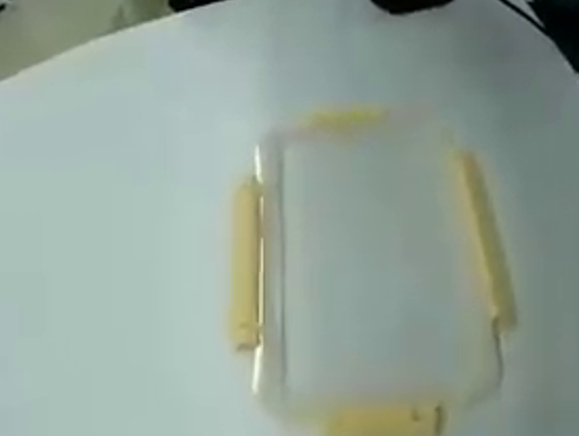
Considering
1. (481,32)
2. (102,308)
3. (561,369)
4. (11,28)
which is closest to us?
(561,369)

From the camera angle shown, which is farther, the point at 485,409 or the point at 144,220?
the point at 144,220

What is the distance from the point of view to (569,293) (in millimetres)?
231

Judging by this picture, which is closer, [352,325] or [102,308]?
[352,325]

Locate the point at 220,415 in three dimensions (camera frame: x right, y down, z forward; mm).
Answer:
(-40, 115, 239)

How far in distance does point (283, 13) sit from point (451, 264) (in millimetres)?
314

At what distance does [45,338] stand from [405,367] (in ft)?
0.846

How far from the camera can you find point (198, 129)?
14.27 inches

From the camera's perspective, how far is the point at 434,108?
12.75 inches

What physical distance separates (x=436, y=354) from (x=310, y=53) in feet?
0.919

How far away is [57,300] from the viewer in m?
0.306

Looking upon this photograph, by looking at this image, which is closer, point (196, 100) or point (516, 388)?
point (516, 388)

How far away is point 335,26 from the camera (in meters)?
0.401

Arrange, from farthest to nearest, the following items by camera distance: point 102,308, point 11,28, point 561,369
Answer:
point 11,28 > point 102,308 > point 561,369

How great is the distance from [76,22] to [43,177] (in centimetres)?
238.8

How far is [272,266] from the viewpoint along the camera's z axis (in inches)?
11.02

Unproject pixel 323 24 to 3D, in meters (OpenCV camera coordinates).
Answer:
(0.034, -0.191, 0.406)

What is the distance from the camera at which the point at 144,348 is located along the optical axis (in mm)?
271

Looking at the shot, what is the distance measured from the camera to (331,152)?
1.047 ft

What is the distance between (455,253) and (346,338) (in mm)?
85

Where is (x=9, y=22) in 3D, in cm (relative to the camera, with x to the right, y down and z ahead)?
(-209.9, -158.6, 268.3)

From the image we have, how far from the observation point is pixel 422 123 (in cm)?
31.7

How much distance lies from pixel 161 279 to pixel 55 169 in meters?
0.186
